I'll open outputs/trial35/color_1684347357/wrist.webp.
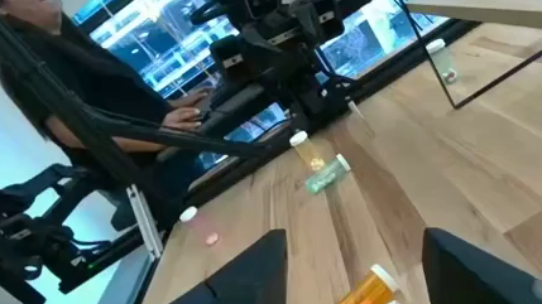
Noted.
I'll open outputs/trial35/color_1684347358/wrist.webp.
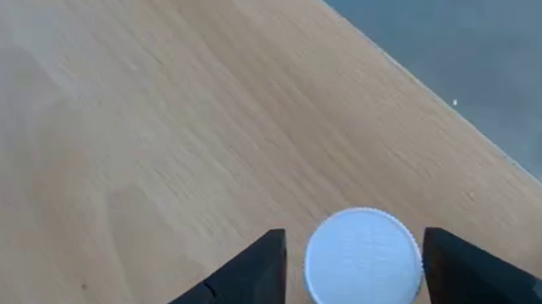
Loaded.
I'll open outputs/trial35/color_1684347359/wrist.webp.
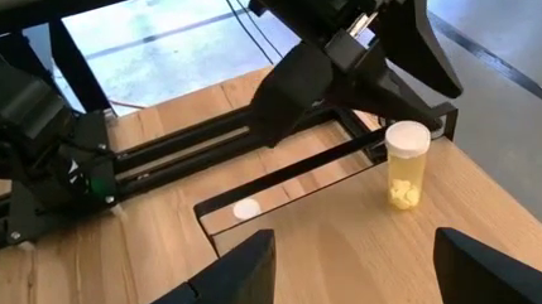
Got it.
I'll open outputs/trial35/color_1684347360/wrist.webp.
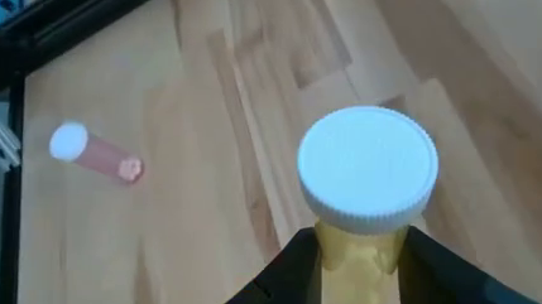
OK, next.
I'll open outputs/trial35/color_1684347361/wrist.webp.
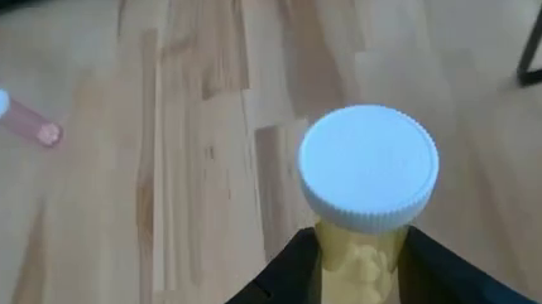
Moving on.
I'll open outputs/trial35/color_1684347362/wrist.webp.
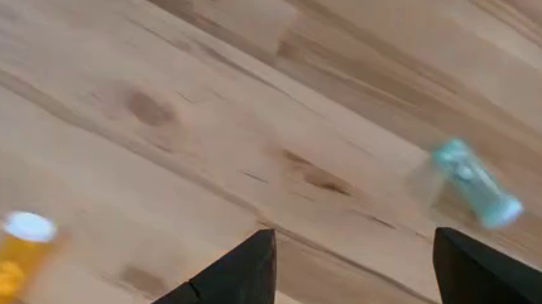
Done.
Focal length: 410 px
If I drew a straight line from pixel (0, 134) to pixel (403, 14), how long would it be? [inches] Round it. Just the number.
11
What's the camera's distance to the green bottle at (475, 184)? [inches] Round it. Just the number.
10
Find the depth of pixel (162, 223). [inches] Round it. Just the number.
11
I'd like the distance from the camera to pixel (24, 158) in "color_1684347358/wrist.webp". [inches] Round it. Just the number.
7
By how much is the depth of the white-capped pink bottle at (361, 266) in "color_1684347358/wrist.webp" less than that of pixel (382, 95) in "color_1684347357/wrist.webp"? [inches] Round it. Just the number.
24
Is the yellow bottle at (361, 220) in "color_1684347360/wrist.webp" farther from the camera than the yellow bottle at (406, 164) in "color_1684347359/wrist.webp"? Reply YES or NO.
NO.
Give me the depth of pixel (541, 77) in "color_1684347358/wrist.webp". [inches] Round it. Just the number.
47
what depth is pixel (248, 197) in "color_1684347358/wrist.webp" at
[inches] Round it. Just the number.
6
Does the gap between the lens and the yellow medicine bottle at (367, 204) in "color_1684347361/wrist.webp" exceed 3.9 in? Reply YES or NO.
NO.
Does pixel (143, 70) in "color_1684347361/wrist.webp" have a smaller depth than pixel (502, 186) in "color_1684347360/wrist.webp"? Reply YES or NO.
NO.
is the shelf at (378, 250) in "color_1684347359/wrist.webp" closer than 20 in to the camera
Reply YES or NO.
YES.
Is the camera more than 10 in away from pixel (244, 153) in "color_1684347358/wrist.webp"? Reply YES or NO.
NO.
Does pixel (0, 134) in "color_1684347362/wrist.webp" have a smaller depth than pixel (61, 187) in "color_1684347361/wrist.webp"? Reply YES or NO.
YES.
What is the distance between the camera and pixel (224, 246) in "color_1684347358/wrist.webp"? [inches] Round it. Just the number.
6
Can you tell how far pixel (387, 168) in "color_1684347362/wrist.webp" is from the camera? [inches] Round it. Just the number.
11
